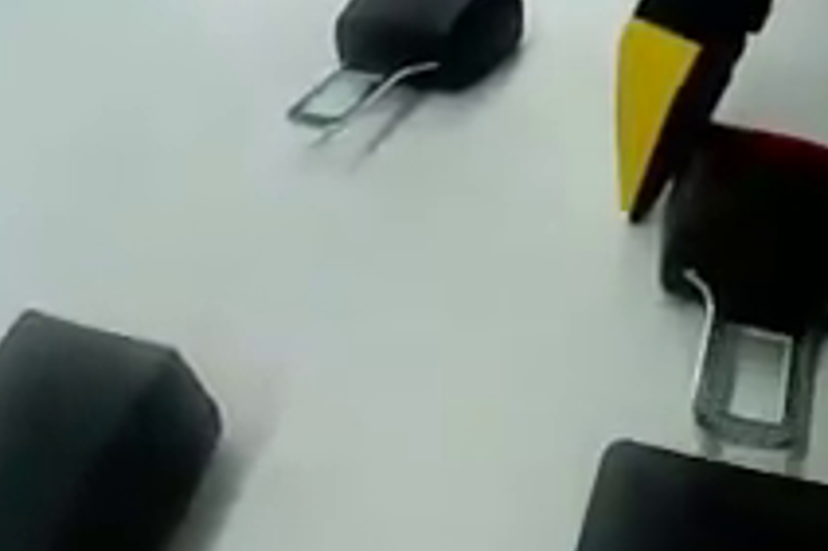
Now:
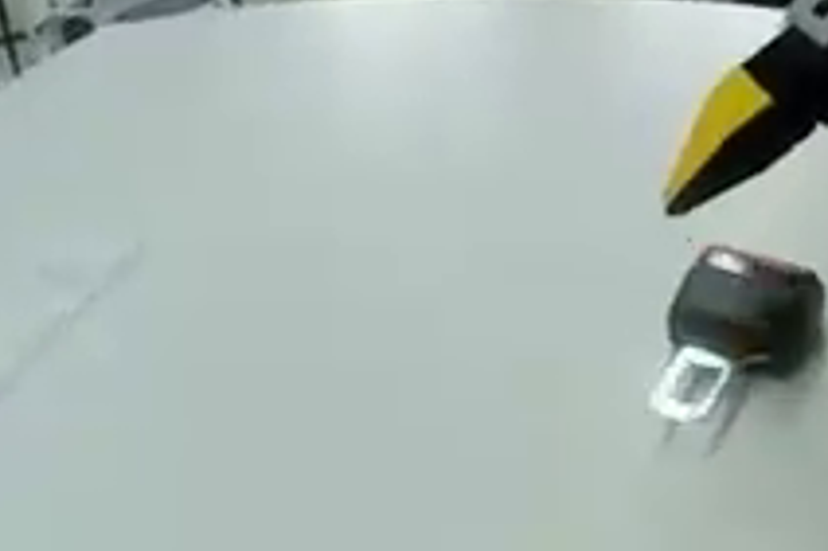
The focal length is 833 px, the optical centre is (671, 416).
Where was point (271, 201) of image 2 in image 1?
[18, 6]
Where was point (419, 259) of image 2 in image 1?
[132, 31]
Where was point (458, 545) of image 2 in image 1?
[78, 284]
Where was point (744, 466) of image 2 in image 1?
[398, 179]
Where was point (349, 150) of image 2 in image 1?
out of view
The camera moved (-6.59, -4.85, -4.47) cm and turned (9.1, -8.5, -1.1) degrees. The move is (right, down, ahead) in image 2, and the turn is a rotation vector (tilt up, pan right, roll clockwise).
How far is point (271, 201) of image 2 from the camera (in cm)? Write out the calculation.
Same point in image 1: (18, 6)
Lens distortion: too large to triangulate
Depth ~ 42.5 cm
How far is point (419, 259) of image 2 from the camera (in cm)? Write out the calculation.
Same point in image 1: (132, 31)
Lens distortion: too large to triangulate
Depth ~ 37.4 cm
